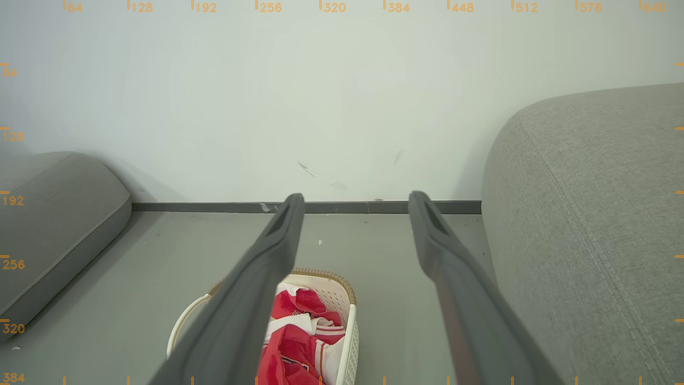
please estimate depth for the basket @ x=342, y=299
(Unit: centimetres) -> 46.6 cm
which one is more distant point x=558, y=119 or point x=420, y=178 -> point x=420, y=178
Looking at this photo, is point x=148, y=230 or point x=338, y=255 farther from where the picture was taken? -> point x=148, y=230
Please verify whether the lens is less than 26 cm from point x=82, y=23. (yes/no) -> no
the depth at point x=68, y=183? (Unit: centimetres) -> 78.7 cm
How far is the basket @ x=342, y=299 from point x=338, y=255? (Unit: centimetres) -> 22.5 cm
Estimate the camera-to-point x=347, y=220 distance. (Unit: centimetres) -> 78.3 cm
